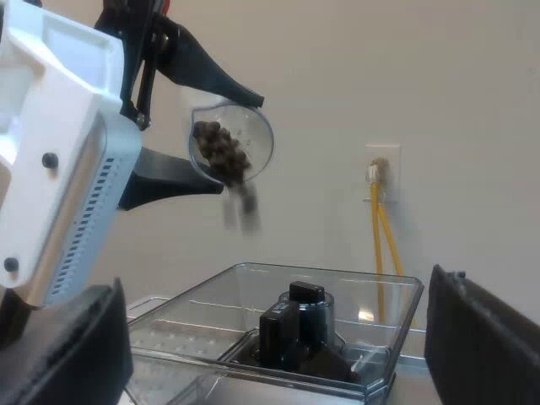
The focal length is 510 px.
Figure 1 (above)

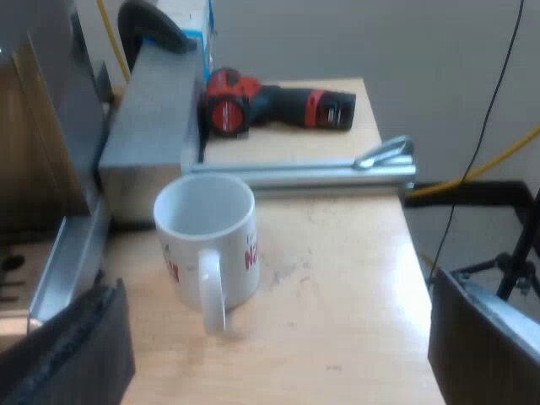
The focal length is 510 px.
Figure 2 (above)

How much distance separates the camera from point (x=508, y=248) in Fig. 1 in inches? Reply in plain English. I'd estimate 37.6 inches.
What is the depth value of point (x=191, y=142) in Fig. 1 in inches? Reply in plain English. Approximately 12.2 inches.
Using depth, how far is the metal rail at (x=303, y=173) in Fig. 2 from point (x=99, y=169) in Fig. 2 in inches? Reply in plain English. 8.0 inches or so.
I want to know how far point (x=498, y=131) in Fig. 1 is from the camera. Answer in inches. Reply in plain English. Somewhere near 36.9 inches.
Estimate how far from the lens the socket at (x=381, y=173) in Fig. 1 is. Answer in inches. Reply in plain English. 40.2 inches or so.
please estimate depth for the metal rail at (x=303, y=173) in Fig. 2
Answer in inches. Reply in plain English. Roughly 21.5 inches from the viewpoint.
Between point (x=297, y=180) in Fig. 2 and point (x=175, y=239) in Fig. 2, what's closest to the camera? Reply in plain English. Point (x=175, y=239) in Fig. 2 is nearer the lens.
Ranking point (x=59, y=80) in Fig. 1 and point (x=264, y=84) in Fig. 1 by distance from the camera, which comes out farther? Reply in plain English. That would be point (x=264, y=84) in Fig. 1.
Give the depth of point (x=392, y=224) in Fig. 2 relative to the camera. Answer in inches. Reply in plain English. Close to 20.7 inches.
